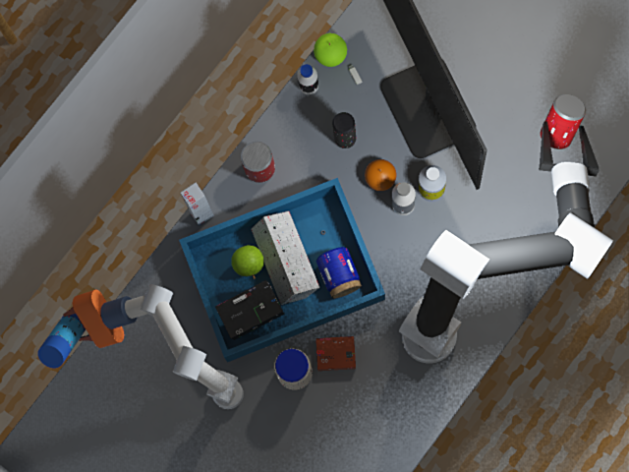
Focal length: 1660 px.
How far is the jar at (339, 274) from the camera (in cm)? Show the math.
True size ≈ 10.7 cm
Edge pixels: (330, 251), (347, 294)
Size in pixels = √((347 − 330)² + (294 − 251)²) = 46 px
Distance = focal length × true size ÷ size in pixels = 1660 × 10.7 ÷ 46 = 386.1 cm
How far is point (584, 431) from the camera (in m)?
4.43
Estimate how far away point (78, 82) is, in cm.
387.7
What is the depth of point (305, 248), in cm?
394.0
